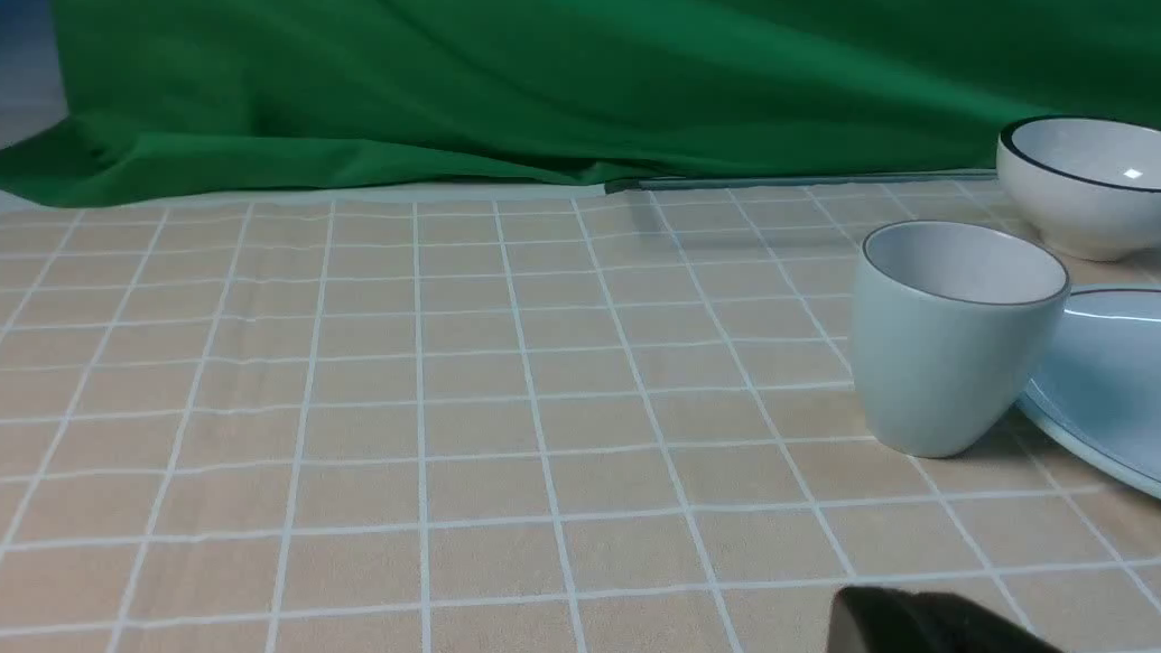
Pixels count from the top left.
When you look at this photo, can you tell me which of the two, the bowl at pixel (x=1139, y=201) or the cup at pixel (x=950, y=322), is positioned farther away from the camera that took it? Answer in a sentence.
For the bowl at pixel (x=1139, y=201) versus the cup at pixel (x=950, y=322), the deeper object is the bowl.

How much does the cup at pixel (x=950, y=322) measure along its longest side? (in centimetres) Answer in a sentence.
Tip to tip, the cup at pixel (x=950, y=322) measures about 9.3 cm.

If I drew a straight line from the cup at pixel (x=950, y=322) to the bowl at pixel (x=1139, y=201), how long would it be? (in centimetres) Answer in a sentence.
The estimated distance from the bowl at pixel (x=1139, y=201) to the cup at pixel (x=950, y=322) is 21.5 cm.

